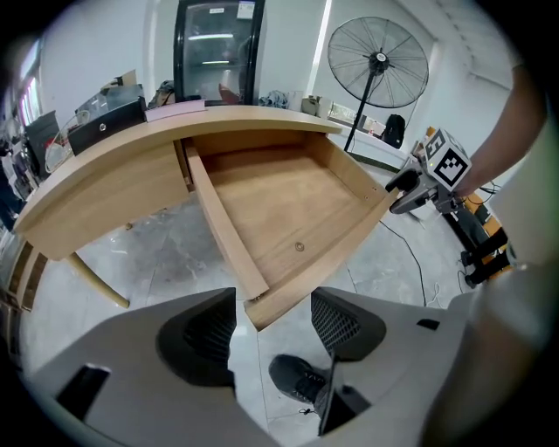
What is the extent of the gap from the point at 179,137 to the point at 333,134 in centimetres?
171.9

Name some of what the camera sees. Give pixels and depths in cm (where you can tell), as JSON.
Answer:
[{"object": "black cabinet", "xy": [216, 48]}, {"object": "small screw", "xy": [299, 247], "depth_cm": 19.3}, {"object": "standing fan", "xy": [377, 60]}]

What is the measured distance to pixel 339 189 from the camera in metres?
0.299

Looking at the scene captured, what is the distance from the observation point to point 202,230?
555 millimetres

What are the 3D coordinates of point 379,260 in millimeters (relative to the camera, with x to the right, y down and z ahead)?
(534, 196, 575)

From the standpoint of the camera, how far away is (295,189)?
262 millimetres

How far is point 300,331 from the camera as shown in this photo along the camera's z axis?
355 mm

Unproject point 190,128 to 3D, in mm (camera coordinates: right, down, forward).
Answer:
(-108, -118, 126)

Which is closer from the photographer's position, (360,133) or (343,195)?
(343,195)

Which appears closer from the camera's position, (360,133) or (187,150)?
(187,150)

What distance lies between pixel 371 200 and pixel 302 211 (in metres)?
0.194

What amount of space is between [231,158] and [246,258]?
0.249 metres

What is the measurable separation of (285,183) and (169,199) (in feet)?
0.740

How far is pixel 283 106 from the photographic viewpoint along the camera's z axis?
1.071m

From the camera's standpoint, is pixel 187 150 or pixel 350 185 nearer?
pixel 187 150

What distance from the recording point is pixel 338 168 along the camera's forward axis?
0.318 m

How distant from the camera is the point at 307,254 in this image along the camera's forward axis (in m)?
0.190

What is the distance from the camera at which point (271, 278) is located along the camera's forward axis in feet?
0.527
